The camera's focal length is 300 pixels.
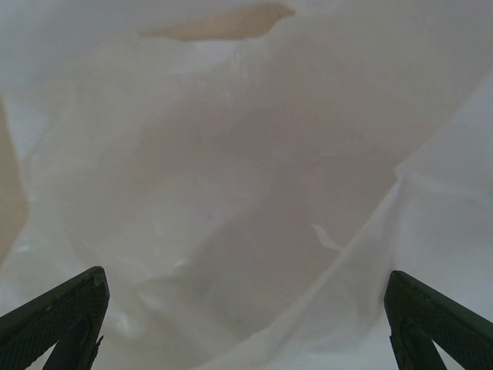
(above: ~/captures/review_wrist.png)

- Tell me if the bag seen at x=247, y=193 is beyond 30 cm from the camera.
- no
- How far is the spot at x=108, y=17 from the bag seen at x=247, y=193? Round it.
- approx. 14 cm
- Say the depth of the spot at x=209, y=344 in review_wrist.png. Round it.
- approx. 15 cm
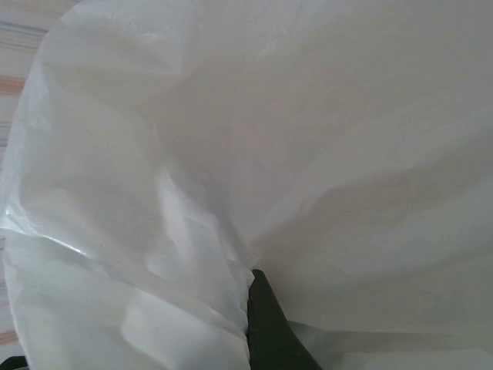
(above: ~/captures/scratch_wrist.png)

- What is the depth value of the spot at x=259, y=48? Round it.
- approx. 19 cm
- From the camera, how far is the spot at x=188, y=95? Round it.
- approx. 20 cm
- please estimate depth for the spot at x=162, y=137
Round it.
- approx. 19 cm
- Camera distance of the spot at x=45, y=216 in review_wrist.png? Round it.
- approx. 17 cm
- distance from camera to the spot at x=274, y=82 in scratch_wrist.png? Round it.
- approx. 18 cm
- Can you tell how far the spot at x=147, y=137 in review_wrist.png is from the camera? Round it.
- approx. 17 cm
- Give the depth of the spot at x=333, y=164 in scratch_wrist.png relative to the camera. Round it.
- approx. 17 cm
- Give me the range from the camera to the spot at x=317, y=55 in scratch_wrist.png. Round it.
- approx. 18 cm
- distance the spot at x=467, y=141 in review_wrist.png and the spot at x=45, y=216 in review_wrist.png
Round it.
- approx. 24 cm
